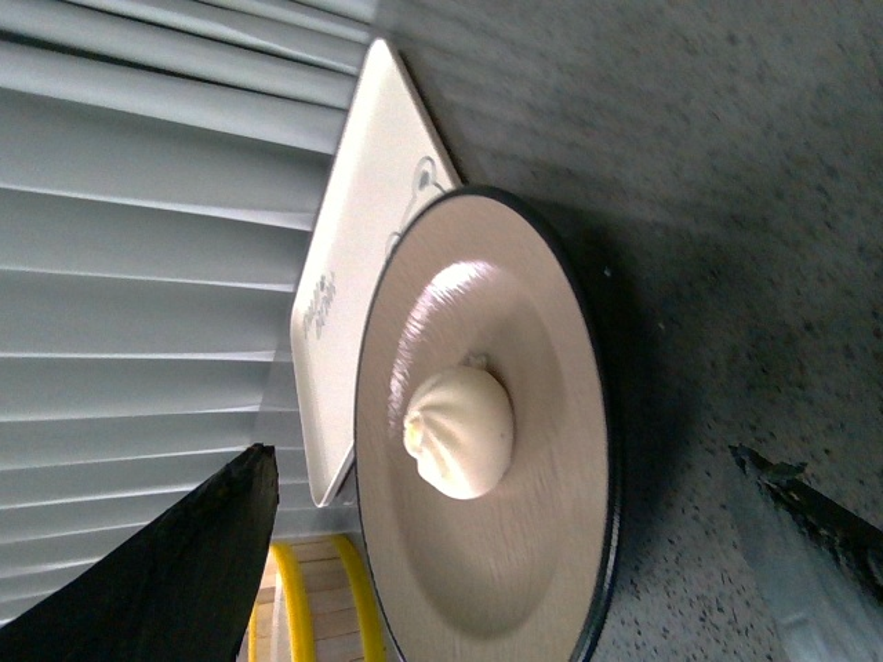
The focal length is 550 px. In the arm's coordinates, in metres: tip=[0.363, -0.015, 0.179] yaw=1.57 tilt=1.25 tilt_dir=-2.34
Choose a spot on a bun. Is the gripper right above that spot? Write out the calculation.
Bun: pixel (461, 426)
Spot straight below the gripper: (827, 460)
Error right in the image ≈ -0.113 m
Error up in the image ≈ 0.010 m
Image right, in the arm's axes = (cos(yaw), sin(yaw)) = (cos(1.57), sin(1.57)) = (0.001, 1.000)
Image up, in the arm's axes = (-sin(yaw), cos(yaw)) = (-1.000, 0.001)
Move = error right × image right + error up × image up = -0.113 × (0.001, 1.000) + 0.010 × (-1.000, 0.001) = (-0.010, -0.113) m
Goal = tip + move = (0.363, -0.015) + (-0.010, -0.113) = (0.353, -0.128) m
Length of the move = √((-0.010)² + (-0.113)²) = 0.113 m
Lined up (within 0.02 m)? 0.113 ≥ 0.02, so no
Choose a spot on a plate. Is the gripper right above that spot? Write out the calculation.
Plate: pixel (533, 579)
Spot straight below the gripper: (827, 460)
Error right in the image ≈ -0.100 m
Error up in the image ≈ -0.049 m
Image right, in the arm's axes = (cos(yaw), sin(yaw)) = (cos(1.57), sin(1.57)) = (0.001, 1.000)
Image up, in the arm's axes = (-sin(yaw), cos(yaw)) = (-1.000, 0.001)
Move = error right × image right + error up × image up = -0.100 × (0.001, 1.000) + (-0.049) × (-1.000, 0.001) = (0.049, -0.100) m
Goal = tip + move = (0.363, -0.015) + (0.049, -0.100) = (0.412, -0.115) m
Length of the move = √(0.049² + (-0.100)²) = 0.111 m
Lined up (within 0.02 m)? 0.111 ≥ 0.02, so no
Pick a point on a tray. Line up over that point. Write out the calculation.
Tray: pixel (359, 235)
Spot straight below the gripper: (827, 460)
Error right in the image ≈ -0.375 m
Error up in the image ≈ 0.190 m
Image right, in the arm's axes = (cos(yaw), sin(yaw)) = (cos(1.57), sin(1.57)) = (0.001, 1.000)
Image up, in the arm's axes = (-sin(yaw), cos(yaw)) = (-1.000, 0.001)
Move = error right × image right + error up × image up = -0.375 × (0.001, 1.000) + 0.190 × (-1.000, 0.001) = (-0.190, -0.375) m
Goal = tip + move = (0.363, -0.015) + (-0.190, -0.375) = (0.173, -0.390) m
Length of the move = √((-0.190)² + (-0.375)²) = 0.420 m
Lined up before moving (within 0.02 m)? 0.420 ≥ 0.02, so no
